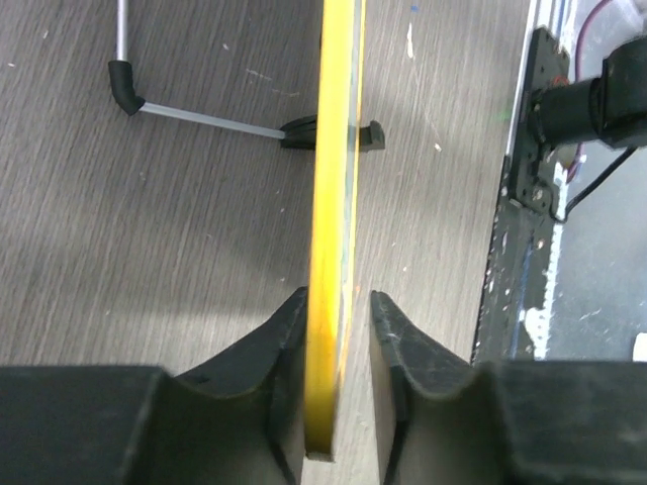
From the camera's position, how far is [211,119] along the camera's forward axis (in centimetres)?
25.8

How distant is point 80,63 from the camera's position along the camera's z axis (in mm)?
220

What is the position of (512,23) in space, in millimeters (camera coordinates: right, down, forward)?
(197, -228, 443)

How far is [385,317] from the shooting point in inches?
4.39

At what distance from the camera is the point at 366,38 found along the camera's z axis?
0.327m

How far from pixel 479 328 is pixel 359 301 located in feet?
0.507

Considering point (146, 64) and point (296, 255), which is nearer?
point (146, 64)

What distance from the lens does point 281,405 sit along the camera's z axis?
3.29 inches

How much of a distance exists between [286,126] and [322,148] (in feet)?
0.689

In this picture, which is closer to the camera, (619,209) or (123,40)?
(123,40)

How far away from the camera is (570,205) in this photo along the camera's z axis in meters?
0.502

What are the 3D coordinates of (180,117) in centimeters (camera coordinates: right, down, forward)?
(-7.9, -6.9, 24.7)

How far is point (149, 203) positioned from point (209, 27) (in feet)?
0.359

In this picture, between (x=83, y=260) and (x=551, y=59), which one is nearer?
(x=83, y=260)

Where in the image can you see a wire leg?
[207, 119]

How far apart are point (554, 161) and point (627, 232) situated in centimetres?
24.8

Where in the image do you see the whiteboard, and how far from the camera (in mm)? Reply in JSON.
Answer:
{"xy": [334, 152], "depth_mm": 83}

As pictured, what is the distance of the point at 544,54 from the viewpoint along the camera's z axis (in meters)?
0.463

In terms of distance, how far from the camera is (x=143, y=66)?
23.6 cm
